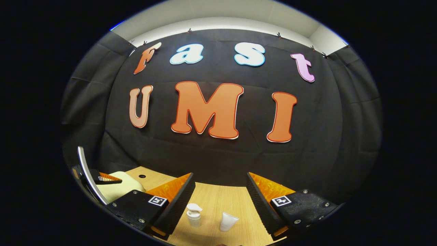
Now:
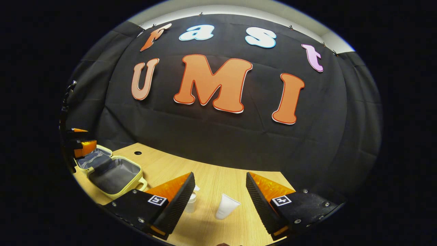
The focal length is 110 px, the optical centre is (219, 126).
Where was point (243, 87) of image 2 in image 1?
[236, 113]
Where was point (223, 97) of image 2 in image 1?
[218, 125]
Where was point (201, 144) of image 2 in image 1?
[202, 168]
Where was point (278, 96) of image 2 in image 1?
[271, 116]
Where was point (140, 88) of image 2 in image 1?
[138, 116]
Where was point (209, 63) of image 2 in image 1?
[201, 90]
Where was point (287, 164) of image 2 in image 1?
[287, 177]
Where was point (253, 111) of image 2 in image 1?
[248, 135]
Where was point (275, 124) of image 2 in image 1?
[271, 144]
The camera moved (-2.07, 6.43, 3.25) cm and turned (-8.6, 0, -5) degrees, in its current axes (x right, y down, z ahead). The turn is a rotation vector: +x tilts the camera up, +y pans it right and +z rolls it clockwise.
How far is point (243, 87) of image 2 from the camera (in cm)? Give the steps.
Match in image 1: (236, 113)
Lens distortion: too large to triangulate
Depth by eye ≈ 48.2 cm
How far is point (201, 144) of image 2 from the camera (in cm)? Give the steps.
Match in image 1: (202, 168)
Lens distortion: too large to triangulate
Depth by eye ≈ 60.2 cm
